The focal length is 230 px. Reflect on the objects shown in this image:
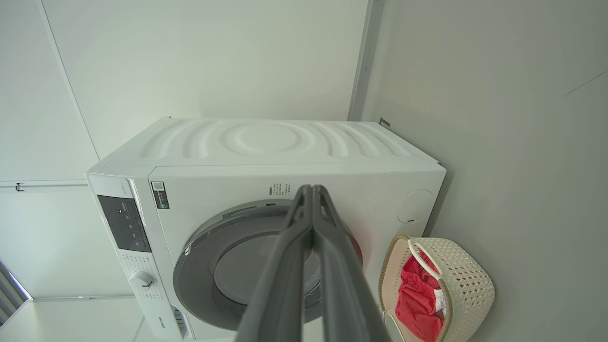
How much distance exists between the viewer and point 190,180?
1.333ft
